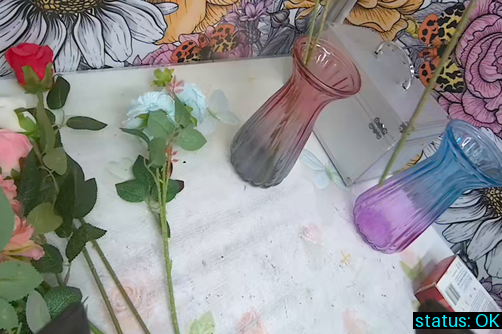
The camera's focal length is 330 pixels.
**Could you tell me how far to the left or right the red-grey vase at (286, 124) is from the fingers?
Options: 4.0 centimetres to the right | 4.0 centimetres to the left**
4.0 centimetres to the right

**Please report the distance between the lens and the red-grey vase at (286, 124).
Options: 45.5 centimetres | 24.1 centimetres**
45.5 centimetres

